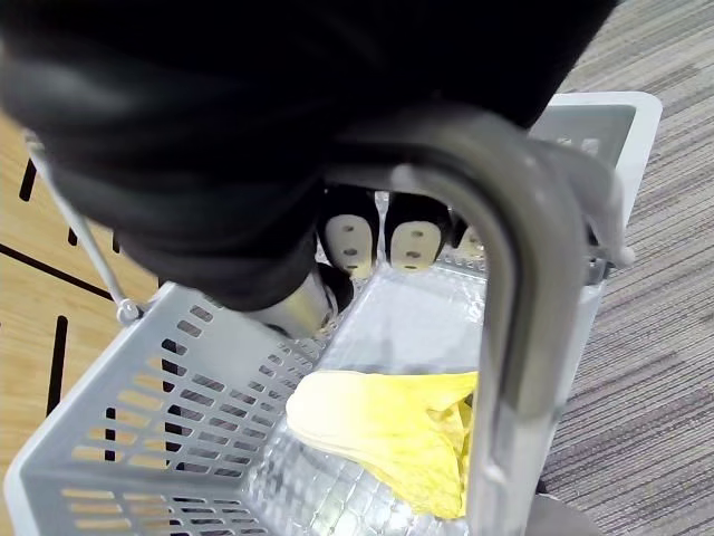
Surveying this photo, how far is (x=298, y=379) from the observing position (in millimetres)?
359

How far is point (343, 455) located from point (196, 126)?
0.292m

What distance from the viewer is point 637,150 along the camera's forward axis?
18.3 cm

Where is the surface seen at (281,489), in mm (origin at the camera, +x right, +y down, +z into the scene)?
(-64, 201, 324)

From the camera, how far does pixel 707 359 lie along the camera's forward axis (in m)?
0.479

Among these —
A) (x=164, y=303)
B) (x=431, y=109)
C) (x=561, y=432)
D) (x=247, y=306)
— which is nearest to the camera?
(x=431, y=109)

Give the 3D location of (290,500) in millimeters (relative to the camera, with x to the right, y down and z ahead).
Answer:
(-54, 207, 317)

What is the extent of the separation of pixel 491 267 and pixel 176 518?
304 millimetres

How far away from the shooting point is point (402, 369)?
358 millimetres

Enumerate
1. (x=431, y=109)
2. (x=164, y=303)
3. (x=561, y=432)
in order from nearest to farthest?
(x=431, y=109) → (x=164, y=303) → (x=561, y=432)

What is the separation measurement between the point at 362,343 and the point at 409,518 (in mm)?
166

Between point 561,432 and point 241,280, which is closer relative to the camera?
point 241,280

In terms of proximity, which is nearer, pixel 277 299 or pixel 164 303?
pixel 277 299

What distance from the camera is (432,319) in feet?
1.180

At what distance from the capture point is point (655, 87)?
735mm

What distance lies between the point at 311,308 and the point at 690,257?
0.728 m

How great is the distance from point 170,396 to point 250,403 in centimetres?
8.0

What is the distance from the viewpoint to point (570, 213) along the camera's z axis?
53 mm

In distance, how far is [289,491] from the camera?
321mm

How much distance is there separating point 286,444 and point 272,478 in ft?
0.104

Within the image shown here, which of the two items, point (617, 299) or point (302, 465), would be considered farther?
point (617, 299)

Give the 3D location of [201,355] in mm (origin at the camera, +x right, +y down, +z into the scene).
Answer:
(-123, 63, 284)

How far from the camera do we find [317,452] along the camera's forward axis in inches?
13.10
